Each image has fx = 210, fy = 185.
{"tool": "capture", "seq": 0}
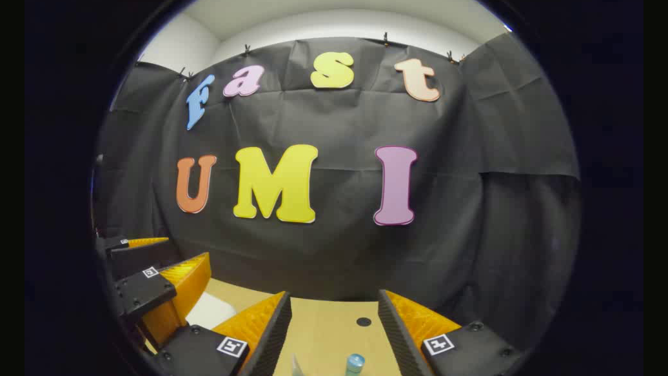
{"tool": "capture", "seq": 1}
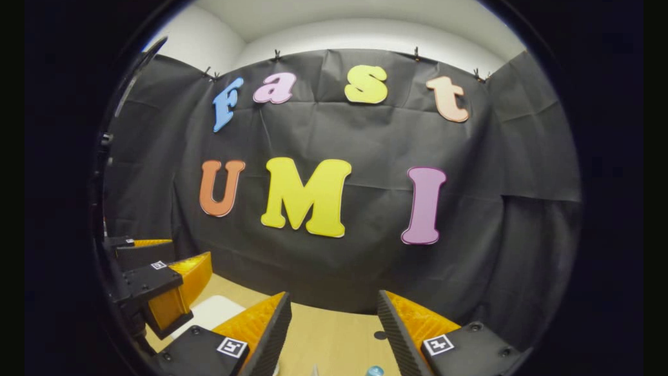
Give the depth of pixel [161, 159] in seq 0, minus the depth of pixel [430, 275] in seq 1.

206 mm.

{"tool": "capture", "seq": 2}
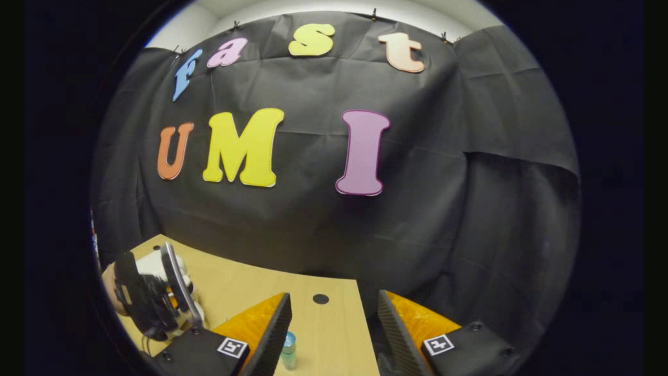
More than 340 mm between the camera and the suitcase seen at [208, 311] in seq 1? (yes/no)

Yes.

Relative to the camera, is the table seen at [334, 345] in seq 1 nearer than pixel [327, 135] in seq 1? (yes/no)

Yes.

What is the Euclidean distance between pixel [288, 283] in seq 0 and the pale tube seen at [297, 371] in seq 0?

About 511 mm.

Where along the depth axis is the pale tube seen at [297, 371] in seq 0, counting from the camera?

About 274 mm.

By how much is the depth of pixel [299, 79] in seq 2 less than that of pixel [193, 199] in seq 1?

306 mm.

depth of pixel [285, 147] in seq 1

About 847 mm.

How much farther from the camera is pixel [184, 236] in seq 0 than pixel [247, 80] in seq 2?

142 mm.

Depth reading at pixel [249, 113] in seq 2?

About 692 mm.

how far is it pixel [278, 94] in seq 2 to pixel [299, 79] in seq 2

About 104 mm.

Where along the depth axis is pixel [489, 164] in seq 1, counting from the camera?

About 754 mm.

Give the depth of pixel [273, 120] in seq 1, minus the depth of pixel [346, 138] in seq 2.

203 mm.

